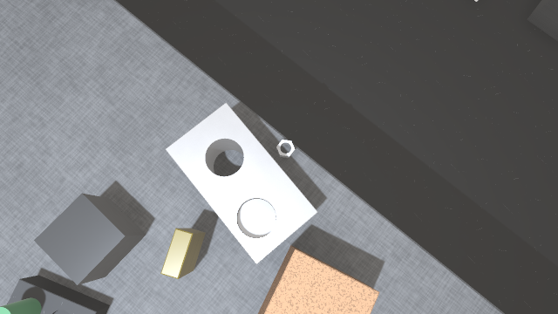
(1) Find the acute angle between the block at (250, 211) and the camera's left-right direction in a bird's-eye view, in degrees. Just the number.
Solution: 50
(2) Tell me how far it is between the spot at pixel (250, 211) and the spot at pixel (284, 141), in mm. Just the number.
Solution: 82
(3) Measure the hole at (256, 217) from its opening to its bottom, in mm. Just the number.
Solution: 10
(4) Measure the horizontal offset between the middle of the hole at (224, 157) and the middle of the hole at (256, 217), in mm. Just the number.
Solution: 59
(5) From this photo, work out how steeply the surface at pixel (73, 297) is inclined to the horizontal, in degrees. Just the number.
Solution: 88
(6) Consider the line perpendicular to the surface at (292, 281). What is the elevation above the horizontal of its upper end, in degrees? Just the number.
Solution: 90
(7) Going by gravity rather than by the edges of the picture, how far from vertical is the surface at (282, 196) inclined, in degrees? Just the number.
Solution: 90
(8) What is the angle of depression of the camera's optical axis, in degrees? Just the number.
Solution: 79
